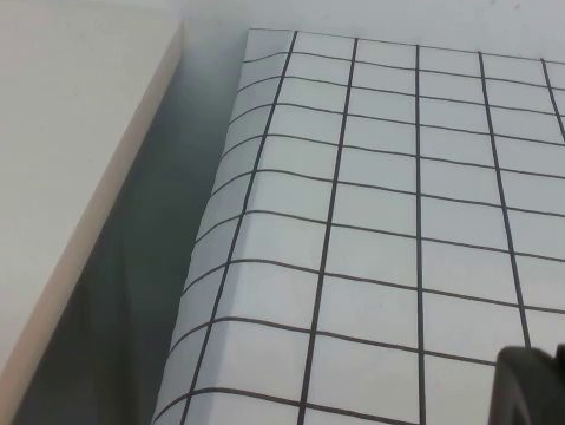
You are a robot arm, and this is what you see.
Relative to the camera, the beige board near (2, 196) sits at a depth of 407 mm.
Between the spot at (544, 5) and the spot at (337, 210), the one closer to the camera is the spot at (337, 210).
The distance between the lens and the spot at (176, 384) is 345 mm.
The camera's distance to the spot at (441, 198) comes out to 448 mm.
